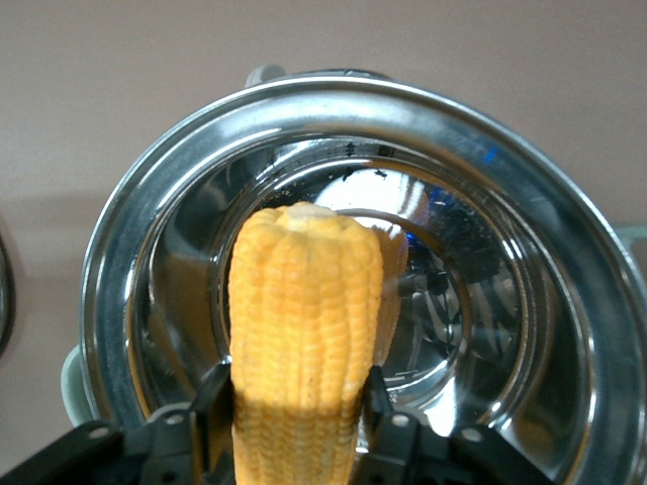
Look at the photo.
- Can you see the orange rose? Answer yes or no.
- no
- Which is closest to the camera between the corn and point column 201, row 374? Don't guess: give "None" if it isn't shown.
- the corn
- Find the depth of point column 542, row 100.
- 23.7 centimeters
